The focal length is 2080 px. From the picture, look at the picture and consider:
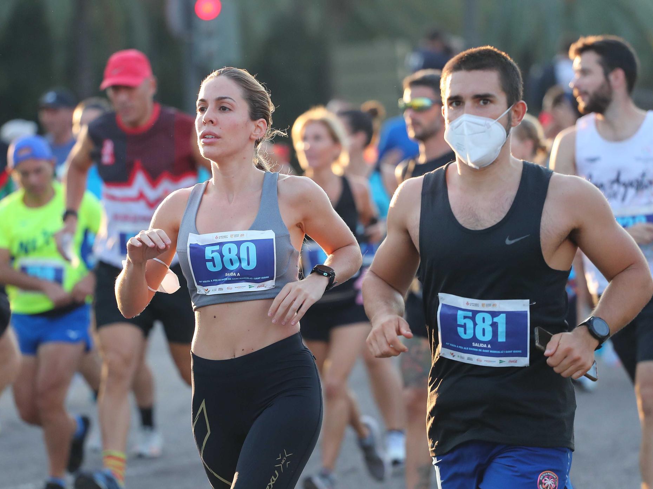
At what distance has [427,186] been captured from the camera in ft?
25.2

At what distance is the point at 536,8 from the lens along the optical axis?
167 feet

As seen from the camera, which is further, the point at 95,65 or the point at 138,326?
the point at 95,65

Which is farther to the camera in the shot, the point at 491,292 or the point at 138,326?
the point at 138,326

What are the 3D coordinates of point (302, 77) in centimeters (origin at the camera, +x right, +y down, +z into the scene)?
(-58, -404, 5028)

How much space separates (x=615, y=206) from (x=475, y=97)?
12.4 feet

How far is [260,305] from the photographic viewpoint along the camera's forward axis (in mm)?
7948

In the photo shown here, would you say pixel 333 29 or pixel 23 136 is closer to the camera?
pixel 23 136

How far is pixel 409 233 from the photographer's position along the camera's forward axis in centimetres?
768

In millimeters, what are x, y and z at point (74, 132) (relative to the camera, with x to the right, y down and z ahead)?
(-2619, -1169, 21692)

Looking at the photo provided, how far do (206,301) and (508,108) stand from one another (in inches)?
56.1

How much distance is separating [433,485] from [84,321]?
271 cm

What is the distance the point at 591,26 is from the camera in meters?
51.2

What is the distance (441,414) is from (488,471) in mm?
315

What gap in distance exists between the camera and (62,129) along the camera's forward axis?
21.8 m

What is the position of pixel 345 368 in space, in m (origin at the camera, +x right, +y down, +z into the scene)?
(0.12, 0.81, 13.56)

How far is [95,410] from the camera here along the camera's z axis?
18.7 m

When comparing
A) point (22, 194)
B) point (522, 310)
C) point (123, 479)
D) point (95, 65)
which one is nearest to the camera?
point (522, 310)

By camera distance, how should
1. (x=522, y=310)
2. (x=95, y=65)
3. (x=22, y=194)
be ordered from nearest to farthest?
(x=522, y=310) → (x=22, y=194) → (x=95, y=65)

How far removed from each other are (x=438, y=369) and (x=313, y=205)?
101 centimetres

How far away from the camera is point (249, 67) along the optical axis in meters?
47.9

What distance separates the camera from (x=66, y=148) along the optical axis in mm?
21692

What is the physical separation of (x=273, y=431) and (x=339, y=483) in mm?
6080
